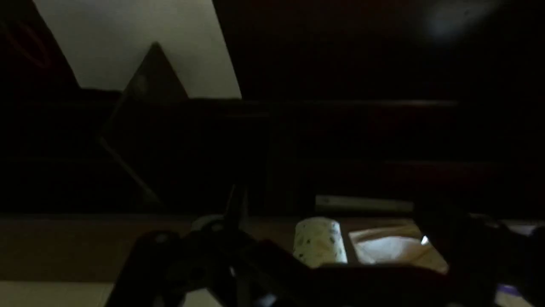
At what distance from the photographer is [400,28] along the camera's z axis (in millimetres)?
476

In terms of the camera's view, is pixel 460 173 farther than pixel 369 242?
Yes

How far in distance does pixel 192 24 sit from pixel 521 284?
49.7 centimetres

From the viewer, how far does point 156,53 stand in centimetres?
50.0

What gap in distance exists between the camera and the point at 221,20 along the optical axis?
0.479 metres

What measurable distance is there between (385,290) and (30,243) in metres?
0.605

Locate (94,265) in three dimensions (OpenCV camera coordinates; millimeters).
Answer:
(-328, 201, 569)

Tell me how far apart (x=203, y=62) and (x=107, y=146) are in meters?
0.244

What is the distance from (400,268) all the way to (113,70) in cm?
59.2

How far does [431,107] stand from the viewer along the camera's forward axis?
0.566m

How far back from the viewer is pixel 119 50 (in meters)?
0.525

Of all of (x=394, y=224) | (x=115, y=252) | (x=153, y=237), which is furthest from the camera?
(x=115, y=252)

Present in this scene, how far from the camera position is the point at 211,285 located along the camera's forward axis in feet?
0.379

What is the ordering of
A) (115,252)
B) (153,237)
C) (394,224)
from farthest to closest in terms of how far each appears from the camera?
(115,252), (394,224), (153,237)

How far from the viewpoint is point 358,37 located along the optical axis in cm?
48.9

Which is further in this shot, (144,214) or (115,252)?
(115,252)

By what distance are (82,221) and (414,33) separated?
561mm

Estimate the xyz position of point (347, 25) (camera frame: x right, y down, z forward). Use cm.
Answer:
(11.1, -19.7, 47.6)

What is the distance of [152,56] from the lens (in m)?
0.486

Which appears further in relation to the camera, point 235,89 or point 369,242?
point 235,89

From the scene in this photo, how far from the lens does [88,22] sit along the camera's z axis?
48.9cm

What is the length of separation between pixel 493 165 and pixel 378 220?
23.9 centimetres

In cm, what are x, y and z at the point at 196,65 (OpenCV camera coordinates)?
(-13.5, -15.5, 54.3)
